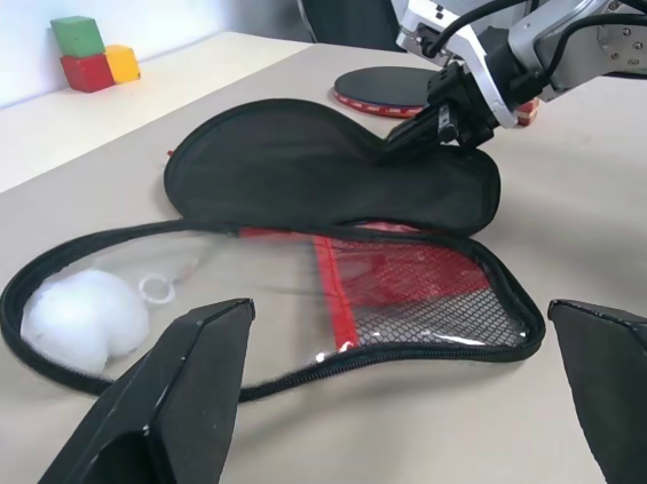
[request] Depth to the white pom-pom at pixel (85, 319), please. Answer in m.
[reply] about 0.212 metres
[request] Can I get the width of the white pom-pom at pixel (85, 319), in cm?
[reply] about 5.1 centimetres
